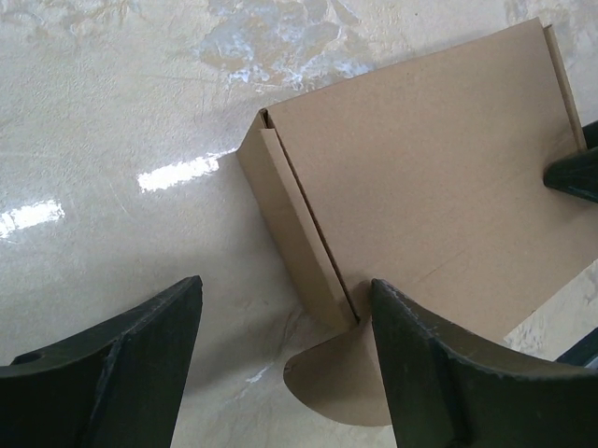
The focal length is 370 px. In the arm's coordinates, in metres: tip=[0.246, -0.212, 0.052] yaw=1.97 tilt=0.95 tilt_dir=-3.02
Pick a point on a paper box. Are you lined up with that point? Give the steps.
Paper box: at (420, 159)
Where the gripper would land if lowered straight down: (258, 279)
Error right in the picture ≈ 0.061 m
Error up in the picture ≈ 0.057 m
Picture right, in the arm's axes = (cos(yaw), sin(yaw)) = (cos(1.97), sin(1.97)) = (-0.389, 0.921)
Picture up, in the arm's axes = (-sin(yaw), cos(yaw)) = (-0.921, -0.389)
Move = error right × picture right + error up × picture up = 0.061 × (-0.389, 0.921) + 0.057 × (-0.921, -0.389) = (-0.076, 0.034) m
Goal = tip + move = (0.246, -0.212) + (-0.076, 0.034) = (0.170, -0.178) m
Length of the move = √((-0.076)² + 0.034²) = 0.083 m
Lined up (within 0.02 m)? 0.083 ≥ 0.02, so no
